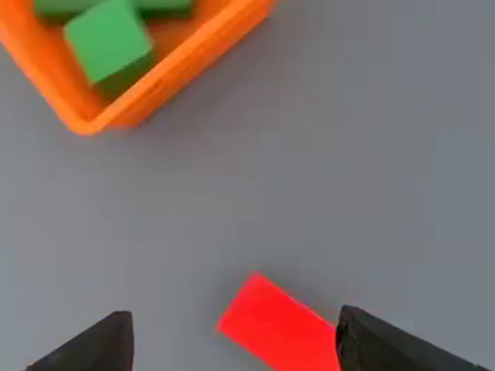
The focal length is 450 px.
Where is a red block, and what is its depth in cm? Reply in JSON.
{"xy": [271, 325], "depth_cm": 20.4}
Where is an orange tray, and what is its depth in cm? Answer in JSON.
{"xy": [195, 38], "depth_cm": 16.2}
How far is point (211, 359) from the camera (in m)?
0.221
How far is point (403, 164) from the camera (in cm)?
20.8
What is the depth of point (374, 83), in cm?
20.9
